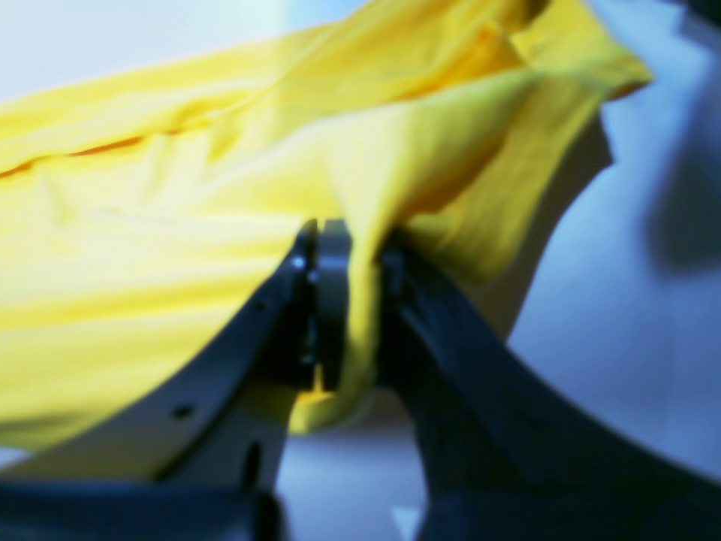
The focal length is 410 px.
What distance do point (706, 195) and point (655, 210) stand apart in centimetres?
2.4

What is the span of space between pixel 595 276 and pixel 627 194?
0.048 meters

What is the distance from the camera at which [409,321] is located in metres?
0.082

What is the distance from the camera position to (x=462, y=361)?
69mm

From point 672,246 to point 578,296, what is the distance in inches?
2.02

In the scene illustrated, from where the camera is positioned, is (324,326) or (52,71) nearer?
(324,326)

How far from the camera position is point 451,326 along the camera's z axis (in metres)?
0.077

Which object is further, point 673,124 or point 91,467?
point 673,124

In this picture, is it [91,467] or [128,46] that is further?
[128,46]

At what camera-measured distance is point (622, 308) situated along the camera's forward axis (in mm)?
208

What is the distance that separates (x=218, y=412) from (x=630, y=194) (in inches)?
9.34

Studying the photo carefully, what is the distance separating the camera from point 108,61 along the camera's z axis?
0.362 metres

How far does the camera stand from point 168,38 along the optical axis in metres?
0.347

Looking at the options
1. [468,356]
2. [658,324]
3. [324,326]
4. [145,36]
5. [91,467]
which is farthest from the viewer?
[145,36]

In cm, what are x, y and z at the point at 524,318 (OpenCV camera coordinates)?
(8.7, 2.6, 21.9)

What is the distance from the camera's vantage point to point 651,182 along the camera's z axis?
0.218 m

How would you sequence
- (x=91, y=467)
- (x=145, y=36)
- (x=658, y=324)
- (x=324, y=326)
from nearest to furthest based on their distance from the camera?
(x=91, y=467) < (x=324, y=326) < (x=658, y=324) < (x=145, y=36)

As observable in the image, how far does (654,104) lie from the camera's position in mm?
226

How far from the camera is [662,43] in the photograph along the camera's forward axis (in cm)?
23.0

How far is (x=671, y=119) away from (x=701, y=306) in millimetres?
101

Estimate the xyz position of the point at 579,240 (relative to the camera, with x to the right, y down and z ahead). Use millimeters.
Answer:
(117, -16, 222)

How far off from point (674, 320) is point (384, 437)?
15.7 centimetres

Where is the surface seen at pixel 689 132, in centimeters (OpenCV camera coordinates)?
(17.3, -7.2, 21.8)
